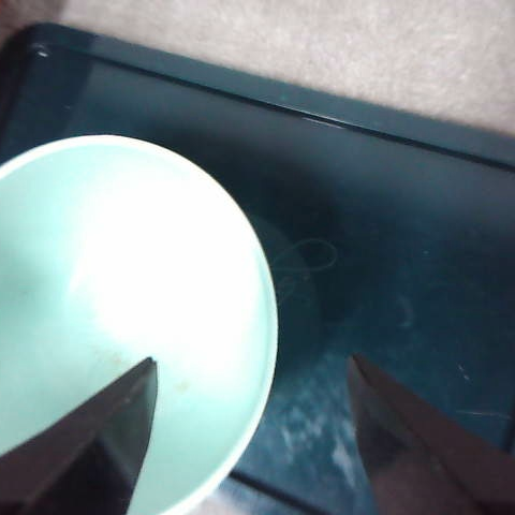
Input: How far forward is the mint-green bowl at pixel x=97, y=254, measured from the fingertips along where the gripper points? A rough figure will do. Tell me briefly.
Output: 8 centimetres.
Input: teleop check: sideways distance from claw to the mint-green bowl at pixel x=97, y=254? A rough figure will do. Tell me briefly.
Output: From here, 6 centimetres to the left.
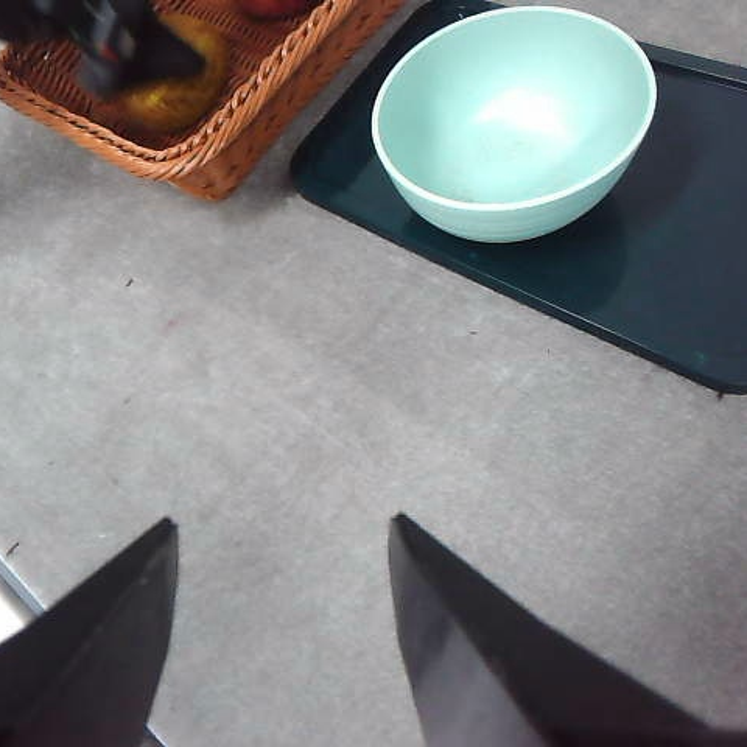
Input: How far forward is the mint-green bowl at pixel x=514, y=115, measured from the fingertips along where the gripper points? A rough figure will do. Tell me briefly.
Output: 29 centimetres.
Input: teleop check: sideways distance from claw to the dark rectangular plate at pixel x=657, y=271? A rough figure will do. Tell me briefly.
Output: From here, 17 centimetres to the right.
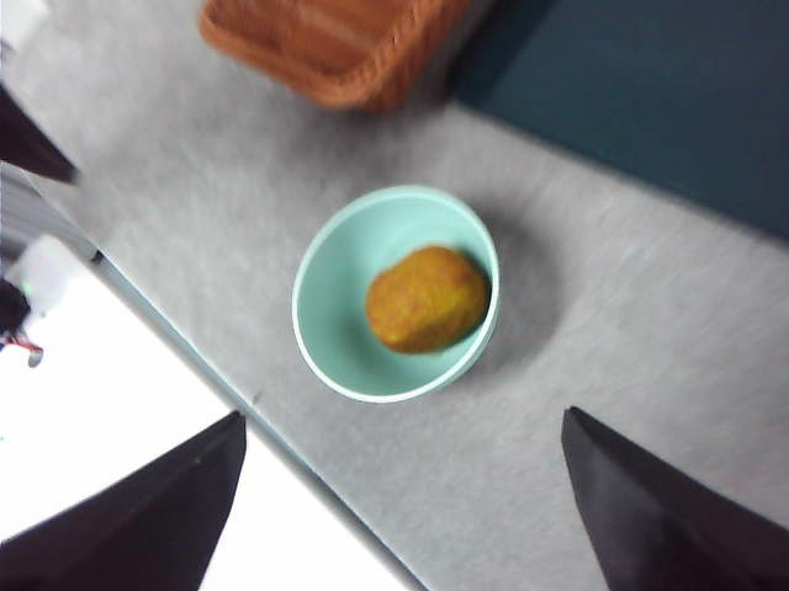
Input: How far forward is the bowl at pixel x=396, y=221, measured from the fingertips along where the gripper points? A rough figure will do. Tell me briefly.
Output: 22 centimetres.
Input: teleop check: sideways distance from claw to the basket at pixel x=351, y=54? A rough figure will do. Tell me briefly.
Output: From here, 4 centimetres to the left.
